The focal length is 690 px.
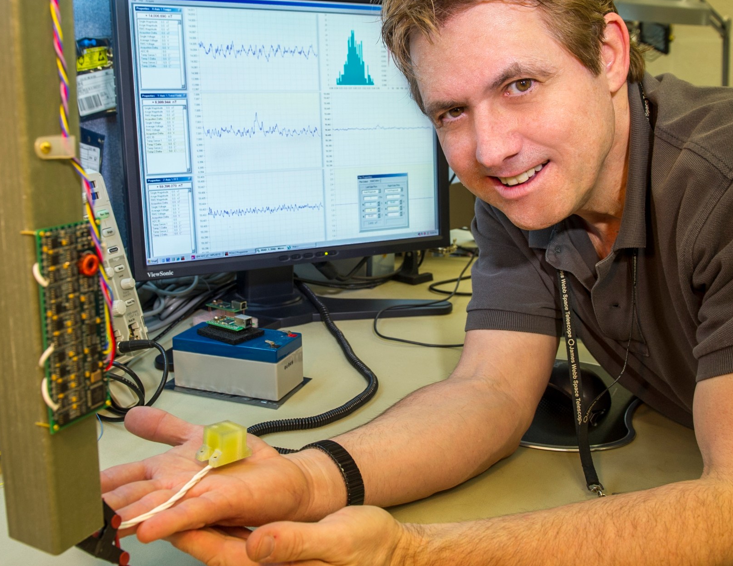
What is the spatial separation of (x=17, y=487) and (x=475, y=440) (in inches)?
19.1

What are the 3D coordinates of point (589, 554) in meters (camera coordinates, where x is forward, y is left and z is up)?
(0.59, -0.18, -0.22)

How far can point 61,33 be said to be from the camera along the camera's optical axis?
0.40 metres

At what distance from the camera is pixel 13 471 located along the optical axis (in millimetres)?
442

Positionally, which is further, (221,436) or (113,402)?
(113,402)

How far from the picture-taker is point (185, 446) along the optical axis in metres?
0.66

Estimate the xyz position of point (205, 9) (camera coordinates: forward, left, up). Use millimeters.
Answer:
(1088, 261, 443)

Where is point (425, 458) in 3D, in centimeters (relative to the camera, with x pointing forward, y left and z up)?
(74, -6, -18)

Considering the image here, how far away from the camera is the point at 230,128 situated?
1131mm

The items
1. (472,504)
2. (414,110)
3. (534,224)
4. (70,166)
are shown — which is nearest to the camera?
(70,166)

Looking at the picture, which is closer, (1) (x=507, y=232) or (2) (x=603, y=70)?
(2) (x=603, y=70)

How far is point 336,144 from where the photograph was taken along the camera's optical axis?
1243 mm

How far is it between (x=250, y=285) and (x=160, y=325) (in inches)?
7.2

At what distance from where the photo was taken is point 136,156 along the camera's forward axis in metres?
1.06

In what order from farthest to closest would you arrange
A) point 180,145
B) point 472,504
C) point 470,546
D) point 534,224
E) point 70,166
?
point 180,145, point 534,224, point 472,504, point 470,546, point 70,166

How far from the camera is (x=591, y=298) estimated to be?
916mm

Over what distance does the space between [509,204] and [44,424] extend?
61 cm

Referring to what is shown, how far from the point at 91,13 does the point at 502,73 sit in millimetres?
817

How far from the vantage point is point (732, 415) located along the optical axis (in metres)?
0.64

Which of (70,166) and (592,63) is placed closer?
(70,166)

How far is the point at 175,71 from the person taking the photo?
3.54ft

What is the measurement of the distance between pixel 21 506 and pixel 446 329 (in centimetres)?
89

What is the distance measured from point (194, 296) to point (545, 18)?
0.82 metres
